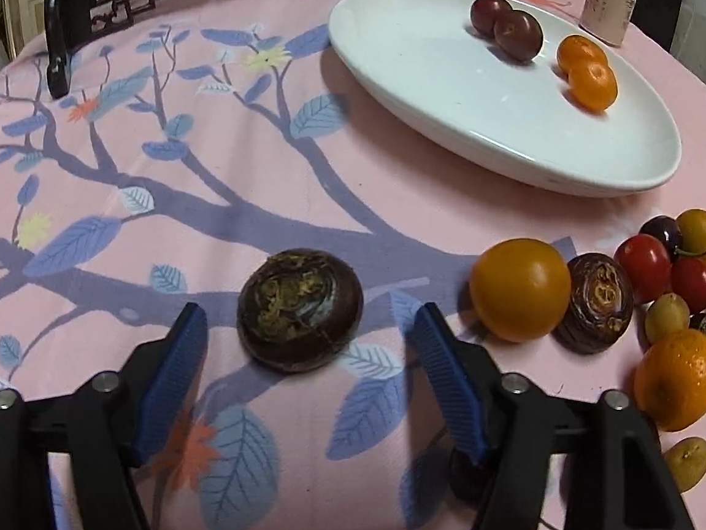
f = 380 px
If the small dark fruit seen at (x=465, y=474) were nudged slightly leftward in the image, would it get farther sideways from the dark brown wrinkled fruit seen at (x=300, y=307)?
no
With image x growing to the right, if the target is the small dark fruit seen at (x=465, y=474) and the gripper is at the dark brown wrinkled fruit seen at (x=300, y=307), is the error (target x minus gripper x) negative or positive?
positive
